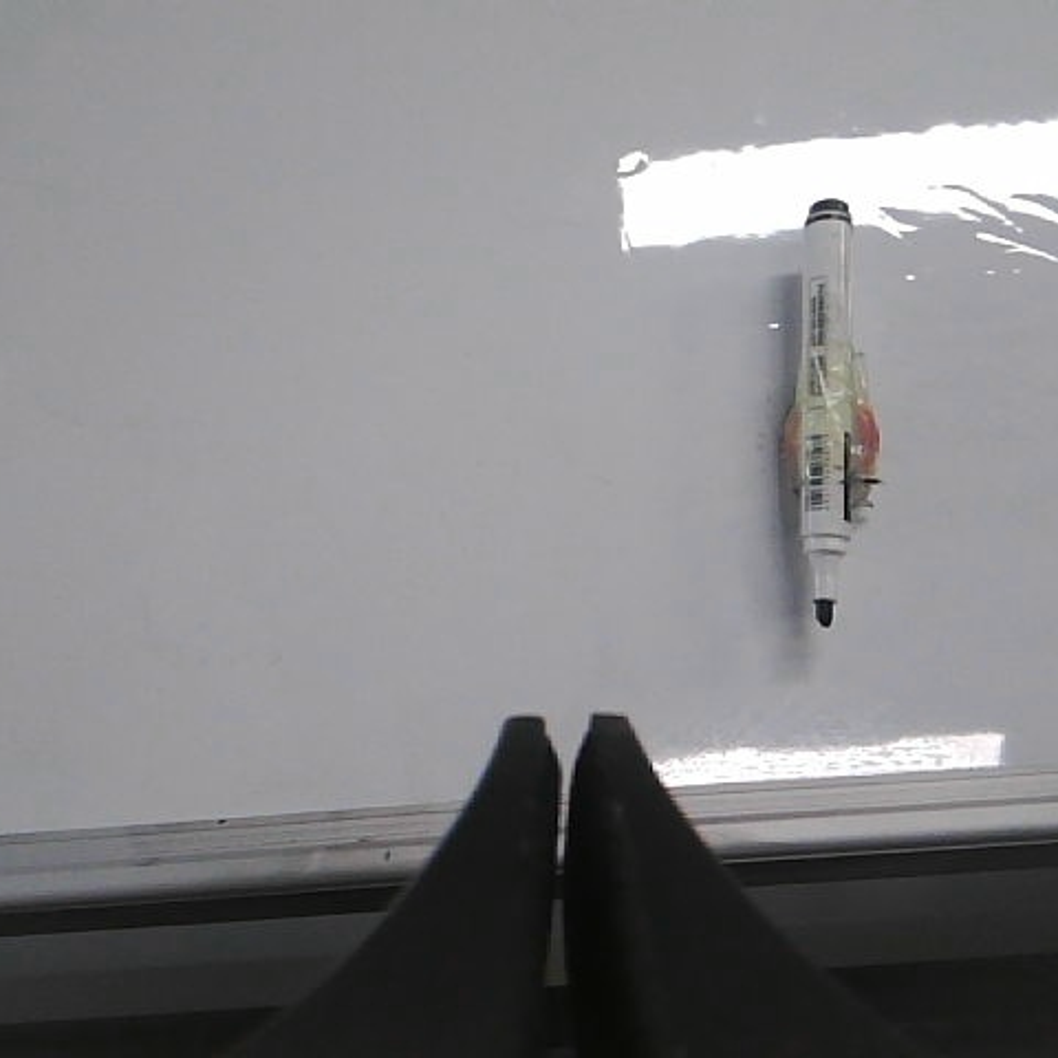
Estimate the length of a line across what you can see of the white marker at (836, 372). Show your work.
Actual size ≈ 13.0 cm
Edge pixels: (836, 201), (836, 600)
Apparent size = 600 − 201 = 399 px
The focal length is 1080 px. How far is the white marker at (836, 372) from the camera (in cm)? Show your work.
Depth = focal length × actual size ÷ apparent size = 1080 × 13.0 ÷ 399 = 35.2 cm
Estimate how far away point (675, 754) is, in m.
0.32
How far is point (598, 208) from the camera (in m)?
0.37
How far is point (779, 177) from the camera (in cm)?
37.2
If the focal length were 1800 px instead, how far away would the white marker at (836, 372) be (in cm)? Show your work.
Depth = focal length × actual size ÷ apparent size = 1800 × 13.0 ÷ 399 = 58.6 cm
